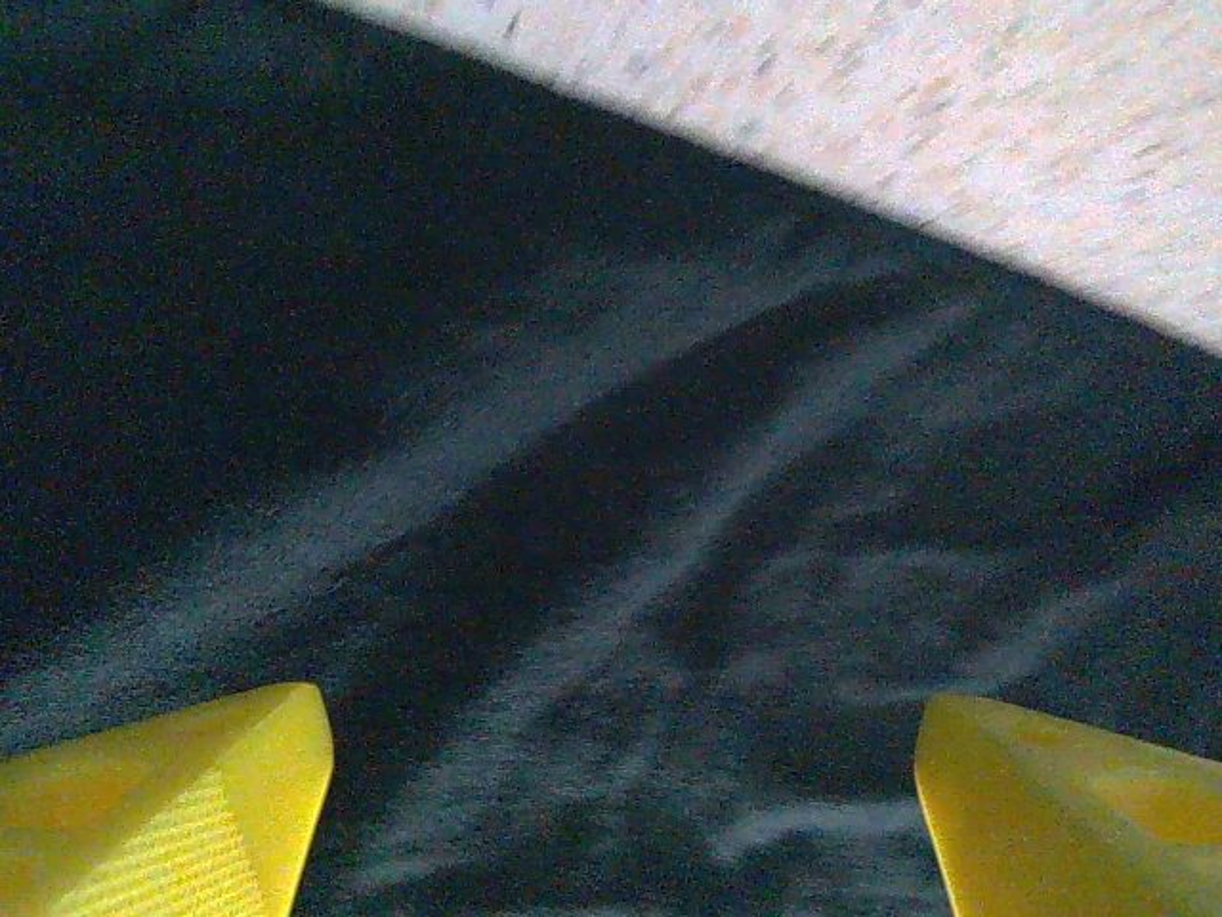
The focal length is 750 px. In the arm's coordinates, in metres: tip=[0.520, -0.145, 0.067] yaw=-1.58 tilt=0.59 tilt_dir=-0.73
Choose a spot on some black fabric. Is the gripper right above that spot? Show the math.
Black fabric: pixel (443, 396)
Where the gripper would land: (522, 639)
Error right in the picture: about -0.013 m
Error up in the picture: about 0.043 m
Picture right, in the arm's axes = (cos(yaw), sin(yaw)) = (cos(-1.58), sin(-1.58)) = (-0.009, -1.000)
Picture up, in the arm's axes = (-sin(yaw), cos(yaw)) = (1.000, -0.009)
Move = error right * picture right + error up * picture up = -0.013 * (-0.009, -1.000) + 0.043 * (1.000, -0.009) = (0.043, 0.013) m
New position = tip + move = (0.520, -0.145) + (0.043, 0.013) = (0.563, -0.132) m
Length of the move = sqrt(0.043^2 + 0.013^2) = 0.045 m
Lined up (within 0.02 m)? 0.045 >= 0.02, so no
